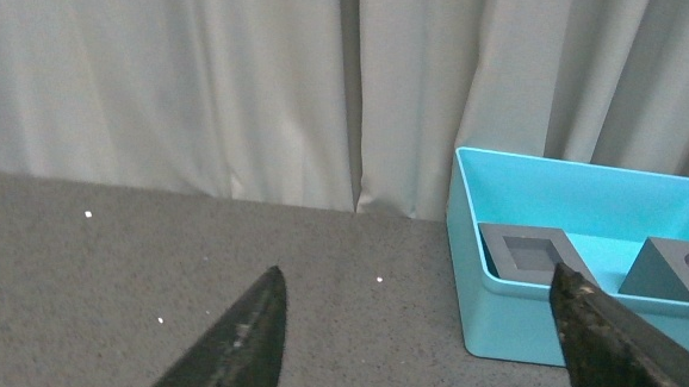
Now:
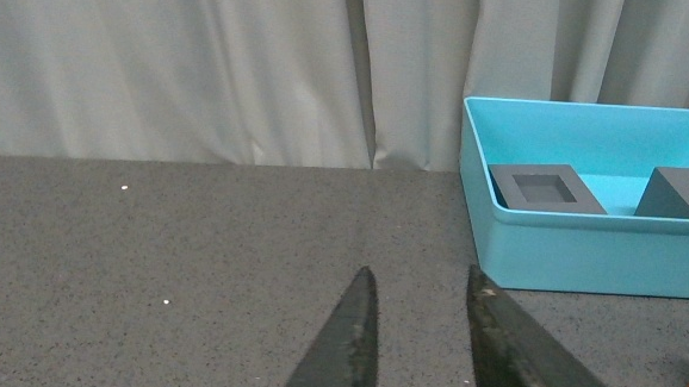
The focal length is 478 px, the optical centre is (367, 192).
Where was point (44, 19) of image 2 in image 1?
[18, 29]
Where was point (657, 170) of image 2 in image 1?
[650, 241]
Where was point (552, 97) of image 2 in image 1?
[546, 152]
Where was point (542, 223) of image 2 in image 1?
[534, 295]
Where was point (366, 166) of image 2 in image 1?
[349, 209]
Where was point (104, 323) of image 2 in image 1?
[44, 375]
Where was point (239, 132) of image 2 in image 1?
[217, 164]
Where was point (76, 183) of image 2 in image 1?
[36, 206]
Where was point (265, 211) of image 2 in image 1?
[238, 252]
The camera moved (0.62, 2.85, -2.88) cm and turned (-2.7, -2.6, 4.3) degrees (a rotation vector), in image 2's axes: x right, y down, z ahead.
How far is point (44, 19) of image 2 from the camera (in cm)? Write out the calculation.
Match in image 1: (18, 29)
Lens distortion: small
With the camera's turn undone = (18, 29) rotated by (2.7, 2.6, -4.3) degrees = (33, 35)
Disparity in y = 35 - 19 = 16 px
Pixels from centre = 35 - 192 = -157 px
Depth = (focal length · move down - pixels from centre · move ahead) / disparity = (478 · 2.85 - (-157) · (-2.88)) / 16 = (1362.3 - 452.16) / 16 = 910.14 / 16 = 56.9 cm
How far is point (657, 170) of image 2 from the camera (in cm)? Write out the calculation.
Match in image 1: (650, 241)
Lens distortion: small
With the camera's turn undone = (650, 241) rotated by (2.7, 2.6, -4.3) degrees = (681, 197)
Disparity in y = 197 - 170 = 27 px
Pixels from centre = 197 - 192 = 5 px
Depth = (focal length · move down - pixels from centre · move ahead) / disparity = (478 · 2.85 - 5 · (-2.88)) / 27 = (1362.3 - (-14.4)) / 27 = 1376.7 / 27 = 51.0 cm
